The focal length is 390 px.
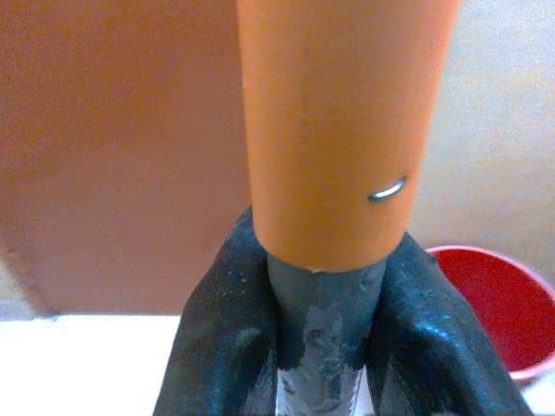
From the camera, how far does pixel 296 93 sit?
5.2 cm

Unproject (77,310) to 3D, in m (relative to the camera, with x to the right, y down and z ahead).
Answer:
(-0.466, 0.240, 0.902)

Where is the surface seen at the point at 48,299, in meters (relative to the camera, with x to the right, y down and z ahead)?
(-0.518, 0.207, 0.875)

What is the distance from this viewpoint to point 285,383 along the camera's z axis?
0.264 feet

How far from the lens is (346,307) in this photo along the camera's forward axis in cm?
6.2

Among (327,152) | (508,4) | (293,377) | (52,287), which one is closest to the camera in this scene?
(327,152)

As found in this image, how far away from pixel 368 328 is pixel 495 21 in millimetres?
568

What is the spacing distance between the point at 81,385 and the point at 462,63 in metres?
0.95

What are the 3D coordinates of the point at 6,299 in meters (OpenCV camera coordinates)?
(-0.616, 0.208, 0.878)

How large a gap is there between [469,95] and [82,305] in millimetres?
889

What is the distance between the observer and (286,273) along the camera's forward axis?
6.1 cm

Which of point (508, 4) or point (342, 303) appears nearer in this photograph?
point (342, 303)

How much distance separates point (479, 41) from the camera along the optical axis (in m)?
0.51

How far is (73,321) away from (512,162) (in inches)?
39.55

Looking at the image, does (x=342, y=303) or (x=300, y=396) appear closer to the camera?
(x=342, y=303)

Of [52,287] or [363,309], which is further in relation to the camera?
[52,287]

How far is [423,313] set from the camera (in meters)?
0.06

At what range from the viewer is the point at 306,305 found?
0.205ft

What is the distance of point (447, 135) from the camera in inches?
23.65

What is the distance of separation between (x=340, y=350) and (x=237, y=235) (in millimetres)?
28

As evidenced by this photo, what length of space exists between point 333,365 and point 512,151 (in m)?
0.67

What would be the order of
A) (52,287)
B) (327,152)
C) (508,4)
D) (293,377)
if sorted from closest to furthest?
(327,152) < (293,377) < (508,4) < (52,287)

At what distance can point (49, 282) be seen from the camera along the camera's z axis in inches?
33.29
